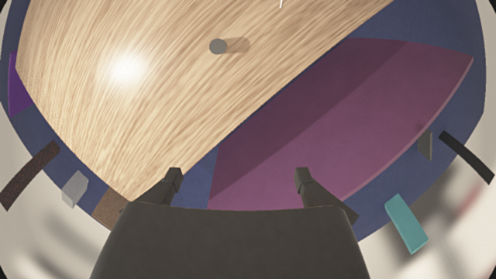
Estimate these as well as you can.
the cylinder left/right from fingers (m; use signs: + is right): -0.052
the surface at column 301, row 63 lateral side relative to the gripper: right
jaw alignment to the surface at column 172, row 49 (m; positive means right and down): (-0.163, -0.097)
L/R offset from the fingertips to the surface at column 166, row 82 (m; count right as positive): -0.188
